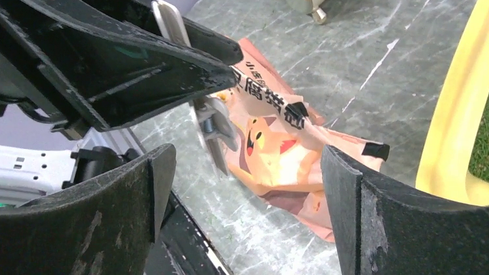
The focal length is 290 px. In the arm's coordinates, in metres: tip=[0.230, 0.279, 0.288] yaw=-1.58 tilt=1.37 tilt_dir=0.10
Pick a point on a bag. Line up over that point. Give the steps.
Bag: at (283, 137)
Spot straight below the gripper: (351, 217)
Error right in the picture ≈ -0.043 m
Error up in the picture ≈ 0.077 m
Picture right, in the arm's axes = (cos(yaw), sin(yaw)) = (cos(-1.58), sin(-1.58)) = (-0.009, -1.000)
Picture up, in the arm's axes = (-sin(yaw), cos(yaw)) = (1.000, -0.009)
Move = error right × picture right + error up × picture up = -0.043 × (-0.009, -1.000) + 0.077 × (1.000, -0.009) = (0.077, 0.042) m
Goal = tip + move = (0.230, 0.279) + (0.077, 0.042) = (0.307, 0.321) m
Length of the move = √(0.077² + 0.042²) = 0.088 m
Lined up before the move (within 0.02 m)? 0.088 ≥ 0.02, so no
